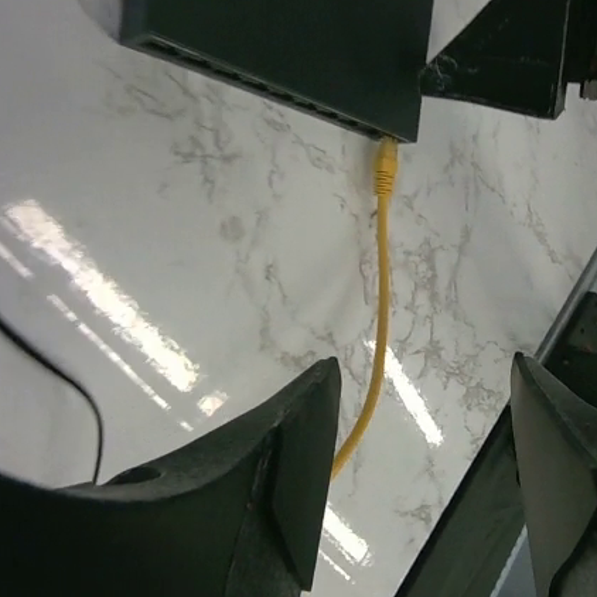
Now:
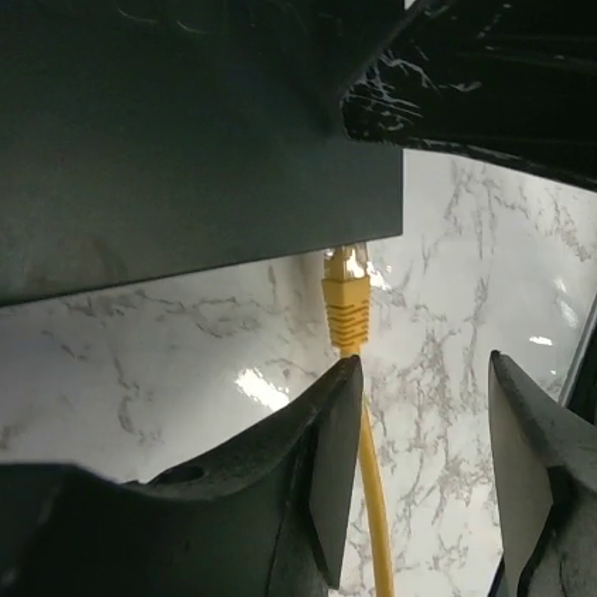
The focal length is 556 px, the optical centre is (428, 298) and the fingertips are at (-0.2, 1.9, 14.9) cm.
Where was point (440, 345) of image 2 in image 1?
[433, 251]
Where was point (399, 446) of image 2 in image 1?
[399, 300]
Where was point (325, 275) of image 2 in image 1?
[375, 157]
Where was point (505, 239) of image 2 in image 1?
[486, 208]
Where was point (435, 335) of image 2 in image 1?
[430, 242]
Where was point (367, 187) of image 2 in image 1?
[397, 108]
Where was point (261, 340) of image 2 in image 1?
[332, 180]
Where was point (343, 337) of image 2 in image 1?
[380, 188]
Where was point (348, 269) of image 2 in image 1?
[387, 153]
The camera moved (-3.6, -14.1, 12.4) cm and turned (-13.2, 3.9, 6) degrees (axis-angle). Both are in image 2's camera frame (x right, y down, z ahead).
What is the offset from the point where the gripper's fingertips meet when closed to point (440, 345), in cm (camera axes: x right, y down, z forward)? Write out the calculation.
Match in image 1: (433, 251)
Lens distortion: small
Corrected for the turn = (433, 251) rotated by (13.2, -3.9, -6) degrees = (382, 119)
Shift in y = 119 - 345 = -226 px
Pixels from centre = 119 - 298 = -179 px
Depth = (focal length × move down - pixels from centre × move ahead) / shift = (556 × (-14.1) - (-179) × 12.4) / (-226) = (-7839.6 - (-2219.6)) / (-226) = -5620 / (-226) = 24.9 cm
Right of the camera = (x - centre x) × depth / focal length = (440 - 428) × 24.9 / 556 = 0.5 cm
Down from the camera = (y - centre y) × depth / focal length = (345 - 298) × 24.9 / 556 = 2.1 cm
From the fingertips = (right, down, depth) - fingertips = (0.5, 2.1, 24.9) - (-0.2, 1.9, 14.9) = (0.7, 0.2, 10.0) cm
Would the fingertips close on that exact spot? no
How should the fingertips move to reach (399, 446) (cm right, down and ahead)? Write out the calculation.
Match in image 1: (399, 300)
Lens distortion: small
Corrected for the turn = (399, 300) rotated by (13.2, -3.9, -6) degrees = (353, 175)
Shift in y = 175 - 446 = -271 px
Pixels from centre = 175 - 298 = -123 px
Depth = (focal length × move down - pixels from centre × move ahead) / shift = (556 × (-14.1) - (-123) × 12.4) / (-271) = (-7839.6 - (-1525.2)) / (-271) = -6314.4 / (-271) = 23.3 cm
Right of the camera = (x - centre x) × depth / focal length = (399 - 428) × 23.3 / 556 = -1.2 cm
Down from the camera = (y - centre y) × depth / focal length = (446 - 298) × 23.3 / 556 = 6.2 cm
From the fingertips = (right, down, depth) - fingertips = (-1.2, 6.2, 23.3) - (-0.2, 1.9, 14.9) = (-1.0, 4.3, 8.4) cm
Would the fingertips close on that exact spot? no
